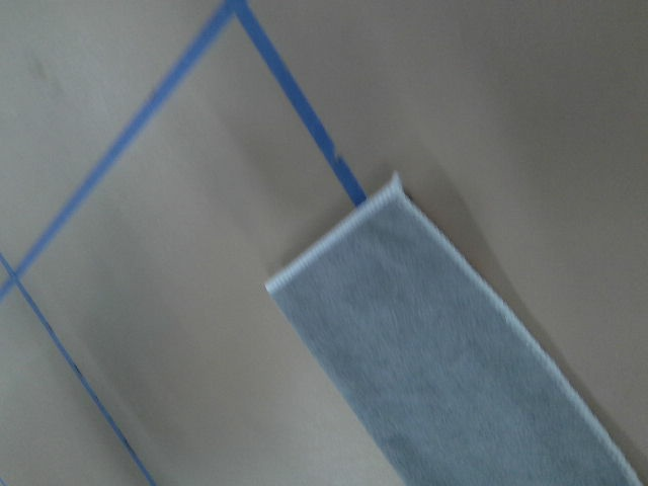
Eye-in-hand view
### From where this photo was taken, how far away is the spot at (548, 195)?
Close to 0.237 m.

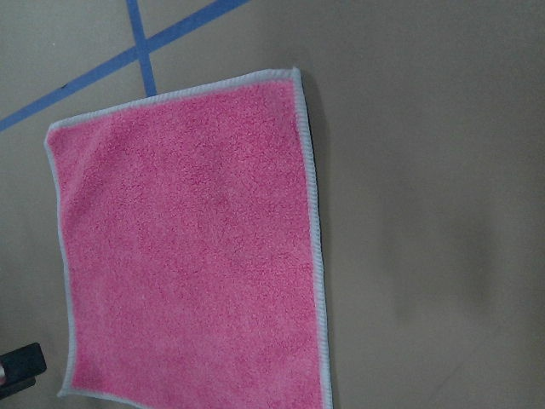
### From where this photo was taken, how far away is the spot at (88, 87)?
Close to 0.311 m.

